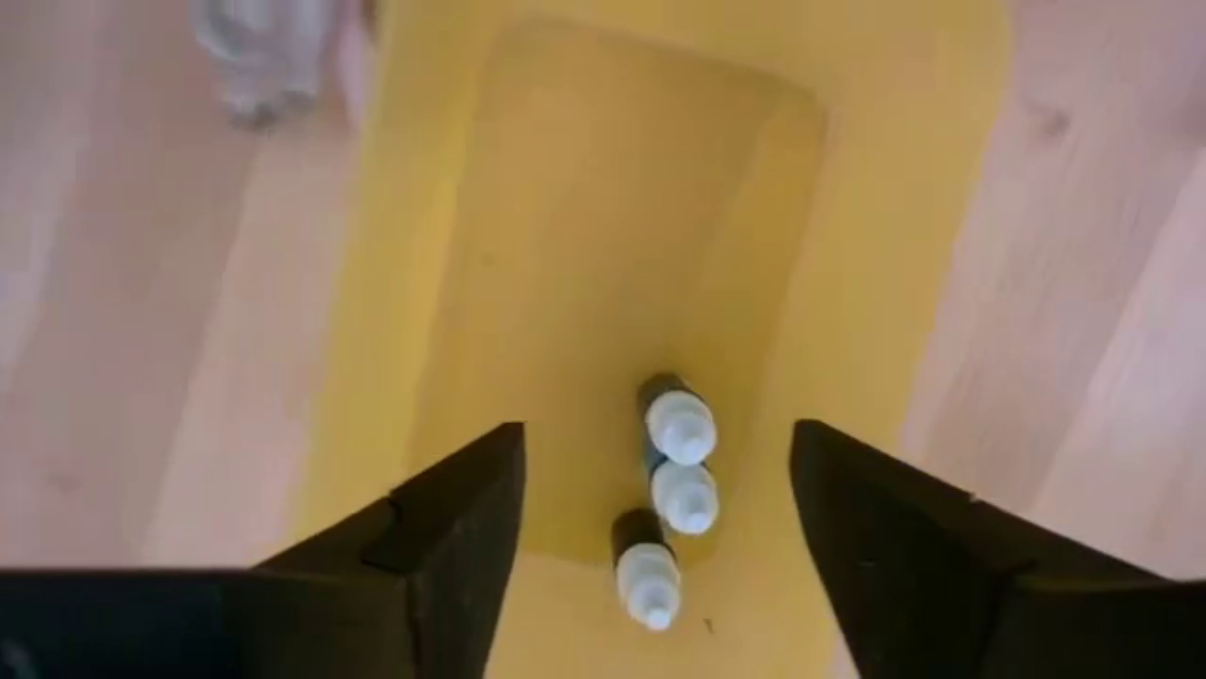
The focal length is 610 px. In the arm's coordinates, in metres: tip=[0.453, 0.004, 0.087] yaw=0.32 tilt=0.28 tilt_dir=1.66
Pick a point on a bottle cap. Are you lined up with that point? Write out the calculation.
Bottle cap: at (684, 483)
Spot straight below the gripper: (624, 384)
Error right in the image ≈ 0.014 m
Error up in the image ≈ -0.022 m
Image right, in the arm's axes = (cos(yaw), sin(yaw)) = (cos(0.32), sin(0.32)) = (0.949, 0.315)
Image up, in the arm's axes = (-sin(yaw), cos(yaw)) = (-0.315, 0.949)
Move = error right · image right + error up · image up = 0.014 · (0.949, 0.315) + (-0.022) · (-0.315, 0.949) = (0.020, -0.016) m
Target = tip + move = (0.453, 0.004) + (0.020, -0.016) = (0.473, -0.012) m
Distance to move = √(0.020² + (-0.016)²) = 0.026 m
Lined up (within 0.02 m)? 0.026 ≥ 0.02, so no
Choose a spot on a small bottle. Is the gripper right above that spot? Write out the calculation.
Small bottle: at (647, 566)
Spot straight below the gripper: (624, 384)
Error right in the image ≈ 0.004 m
Error up in the image ≈ -0.048 m
Image right, in the arm's axes = (cos(yaw), sin(yaw)) = (cos(0.32), sin(0.32)) = (0.949, 0.315)
Image up, in the arm's axes = (-sin(yaw), cos(yaw)) = (-0.315, 0.949)
Move = error right · image right + error up · image up = 0.004 · (0.949, 0.315) + (-0.048) · (-0.315, 0.949) = (0.019, -0.044) m
Target = tip + move = (0.453, 0.004) + (0.019, -0.044) = (0.472, -0.040) m
Distance to move = √(0.019² + (-0.044)²) = 0.048 m
Lined up (within 0.02 m)? 0.048 ≥ 0.02, so no
